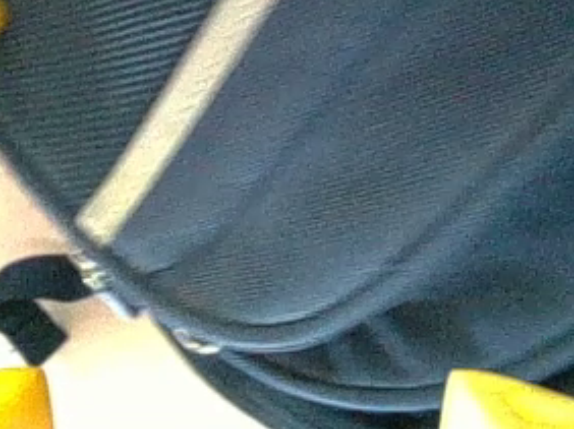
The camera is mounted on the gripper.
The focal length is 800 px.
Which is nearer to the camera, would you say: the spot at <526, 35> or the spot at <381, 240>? The spot at <526, 35>
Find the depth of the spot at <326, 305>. 0.167 m
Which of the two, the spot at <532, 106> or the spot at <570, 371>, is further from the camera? The spot at <570, 371>
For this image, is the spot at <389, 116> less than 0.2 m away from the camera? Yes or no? Yes
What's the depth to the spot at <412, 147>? 0.148 m
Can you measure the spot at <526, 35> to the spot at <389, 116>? 0.028 m
